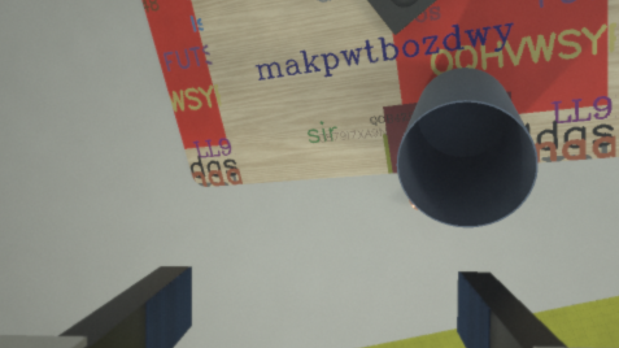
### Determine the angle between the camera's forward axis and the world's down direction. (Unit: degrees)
29°

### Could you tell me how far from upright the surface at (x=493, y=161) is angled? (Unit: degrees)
0°

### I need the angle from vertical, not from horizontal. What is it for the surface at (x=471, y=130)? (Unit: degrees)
90°

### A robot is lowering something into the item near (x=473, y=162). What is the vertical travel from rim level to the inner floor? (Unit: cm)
14 cm

